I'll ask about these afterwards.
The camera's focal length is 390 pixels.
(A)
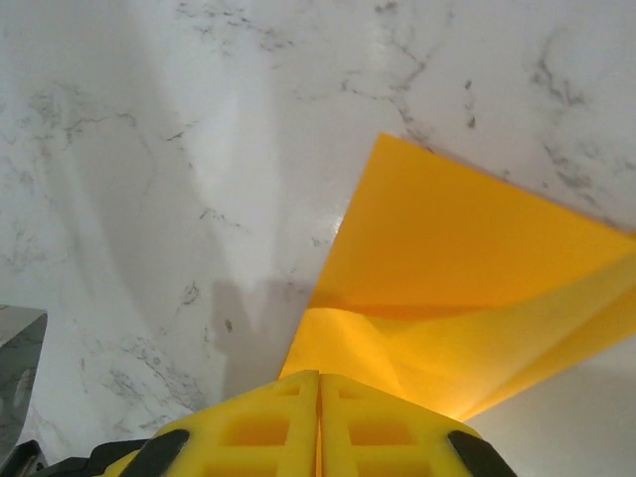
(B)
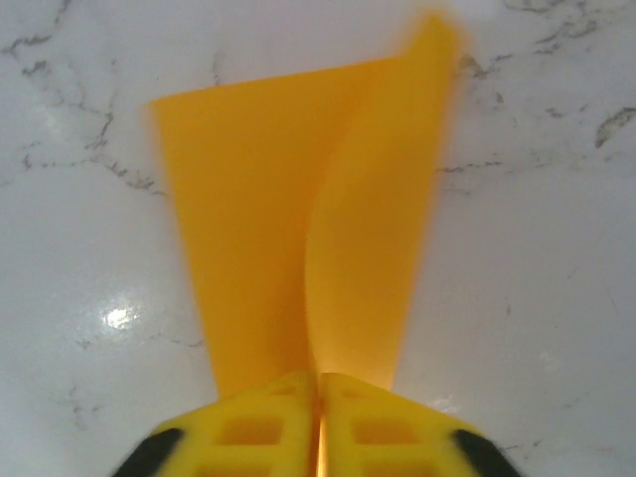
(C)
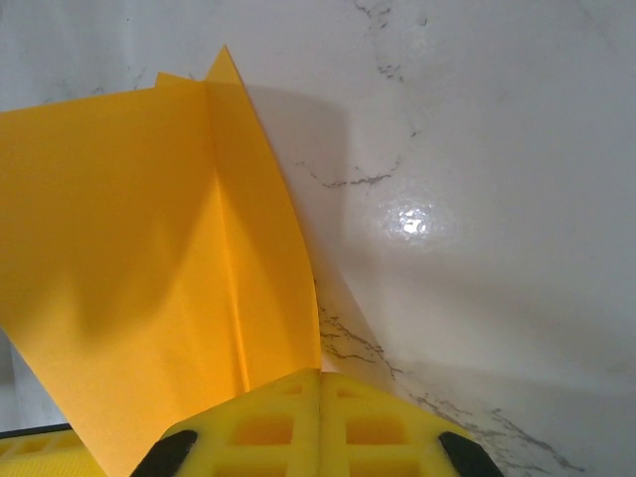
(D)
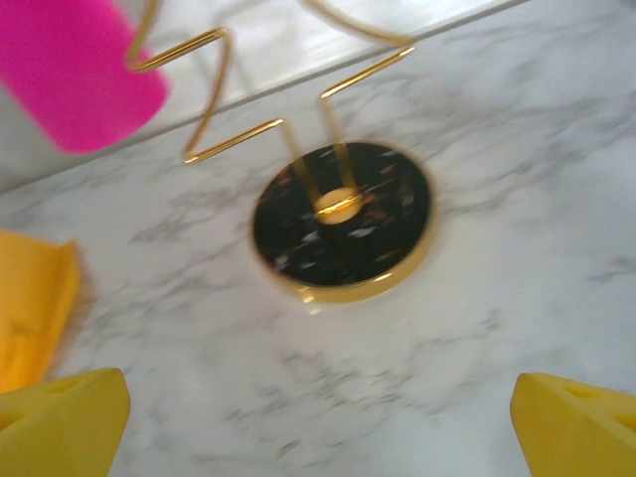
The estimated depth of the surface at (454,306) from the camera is 26.4 cm.
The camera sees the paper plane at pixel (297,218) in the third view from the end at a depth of 10.4 cm.
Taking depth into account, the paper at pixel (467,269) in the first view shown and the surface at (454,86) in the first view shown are 4.9 cm apart.
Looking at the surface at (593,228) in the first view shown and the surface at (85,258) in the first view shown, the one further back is the surface at (85,258) in the first view shown.
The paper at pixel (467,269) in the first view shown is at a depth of 10.2 cm.
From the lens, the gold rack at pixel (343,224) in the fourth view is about 30.5 cm away.
